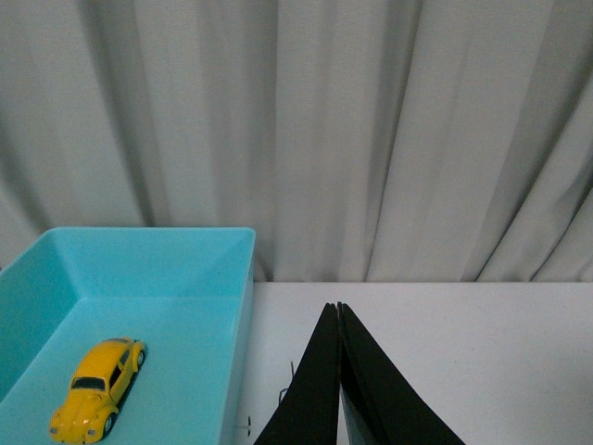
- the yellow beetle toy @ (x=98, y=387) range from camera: 318 mm
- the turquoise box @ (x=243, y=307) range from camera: 338 mm
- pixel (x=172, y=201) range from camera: 429 mm
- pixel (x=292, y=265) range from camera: 494 mm
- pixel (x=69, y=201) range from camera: 439 mm
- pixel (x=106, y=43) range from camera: 345 mm
